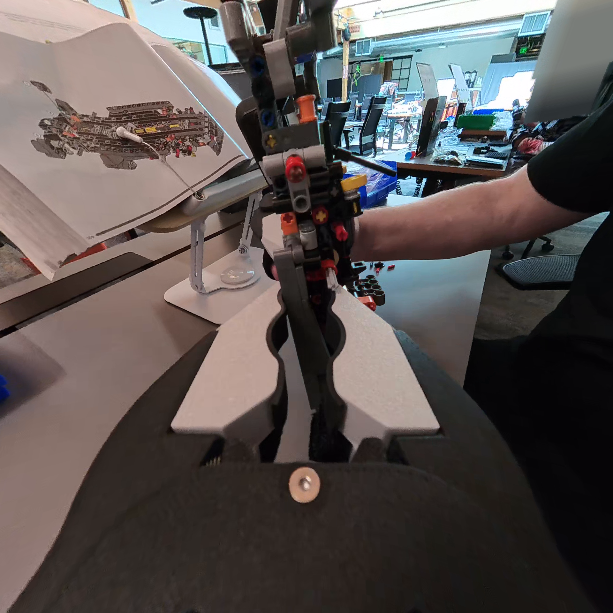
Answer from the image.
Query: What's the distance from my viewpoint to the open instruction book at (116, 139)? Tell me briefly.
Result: Around 26.2 centimetres.
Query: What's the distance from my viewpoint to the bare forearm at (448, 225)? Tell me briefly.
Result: Around 36.0 centimetres.
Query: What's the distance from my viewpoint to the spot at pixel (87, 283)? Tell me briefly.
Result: Around 48.8 centimetres.
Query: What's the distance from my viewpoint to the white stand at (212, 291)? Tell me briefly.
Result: Around 44.8 centimetres.
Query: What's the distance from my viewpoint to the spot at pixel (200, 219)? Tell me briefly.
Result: Around 33.4 centimetres.
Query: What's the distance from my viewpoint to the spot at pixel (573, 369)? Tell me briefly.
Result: Around 27.6 centimetres.
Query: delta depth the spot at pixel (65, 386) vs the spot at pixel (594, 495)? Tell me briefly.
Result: It's 6.7 centimetres farther away.
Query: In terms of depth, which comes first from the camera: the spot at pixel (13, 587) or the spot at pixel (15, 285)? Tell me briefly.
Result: The closer one is the spot at pixel (13, 587).
